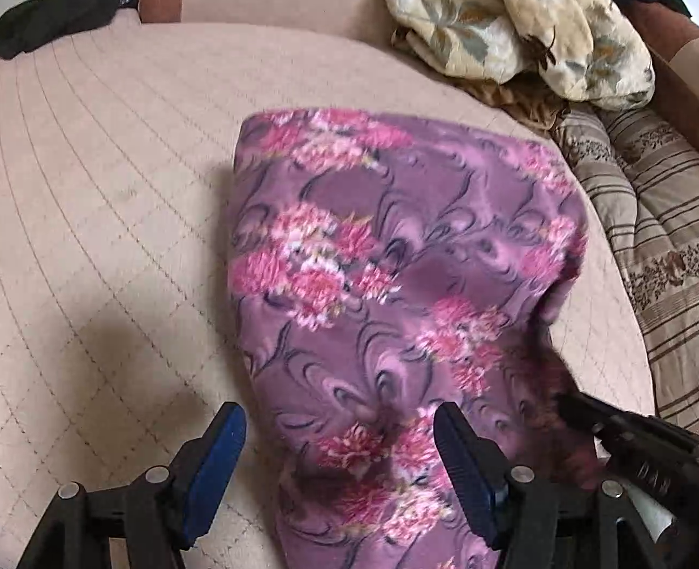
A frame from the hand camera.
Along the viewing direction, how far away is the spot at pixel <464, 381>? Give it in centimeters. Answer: 17.3
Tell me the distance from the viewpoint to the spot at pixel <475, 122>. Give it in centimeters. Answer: 41.2
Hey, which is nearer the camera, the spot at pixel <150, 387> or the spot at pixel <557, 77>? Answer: spot at pixel <150, 387>
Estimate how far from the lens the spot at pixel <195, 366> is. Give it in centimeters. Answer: 15.6
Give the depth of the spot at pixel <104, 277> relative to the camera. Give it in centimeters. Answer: 16.0
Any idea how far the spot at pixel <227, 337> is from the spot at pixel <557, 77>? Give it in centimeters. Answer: 54.7
